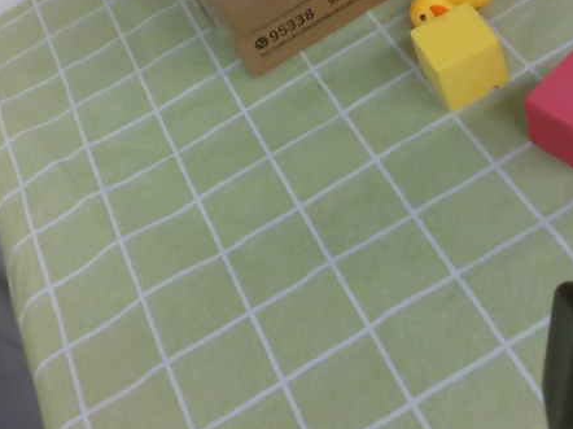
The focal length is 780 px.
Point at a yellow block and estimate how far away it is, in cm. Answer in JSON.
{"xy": [458, 47], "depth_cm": 41.6}
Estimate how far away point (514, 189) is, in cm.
40.3
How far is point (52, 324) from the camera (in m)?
0.444
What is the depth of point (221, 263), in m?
0.431
